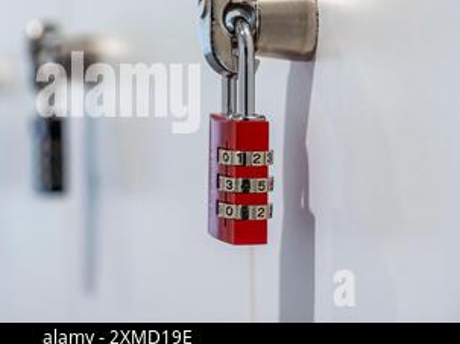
Operator: What width must the gripper clear to close on the red plastic casing, in cm? A rough figure will do.
Robot: Just about 2 cm.
Operator: Before I go further, how long is the red plastic casing, in cm? A rough figure will do.
Robot: Approximately 4 cm.
Operator: How far do you reckon the black padlock at (49, 153) is from the red plastic casing at (237, 143), in cm? A rough figure will do.
Robot: Just about 17 cm.
Operator: Which of the metal hasp at (263, 15) and the black padlock at (49, 153) is at the front, depth-wise?
Robot: Going with the metal hasp.
Operator: Give the depth of the red plastic casing relative to the camera. Use cm. A rough figure will do.
Robot: The depth is 46 cm.
